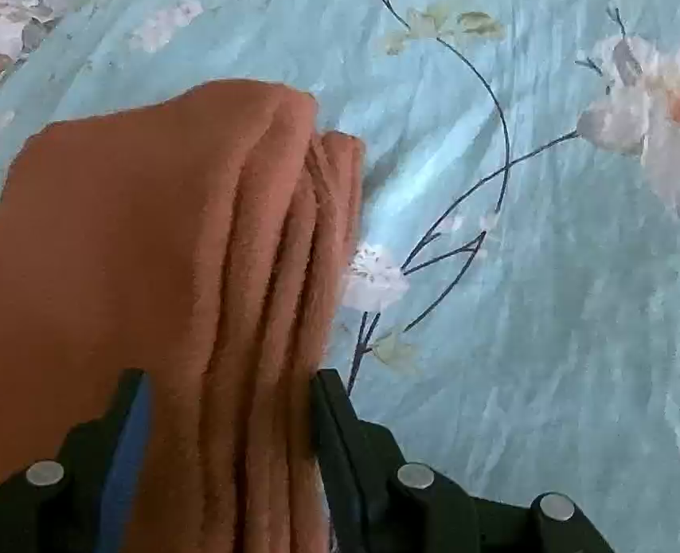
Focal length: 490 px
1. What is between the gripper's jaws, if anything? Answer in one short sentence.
A folded orange-brown cloth is between the jaws, with the right jaw appearing to touch its edge.
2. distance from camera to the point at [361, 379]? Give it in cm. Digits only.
17.3
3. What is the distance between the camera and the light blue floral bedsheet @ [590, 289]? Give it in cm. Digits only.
15.9
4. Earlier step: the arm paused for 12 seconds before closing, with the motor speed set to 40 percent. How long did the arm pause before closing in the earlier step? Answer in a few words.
12 seconds
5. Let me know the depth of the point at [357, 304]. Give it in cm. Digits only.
19.0
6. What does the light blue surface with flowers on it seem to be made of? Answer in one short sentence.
It seems to be made of thin, smooth fabric.
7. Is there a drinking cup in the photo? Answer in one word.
No
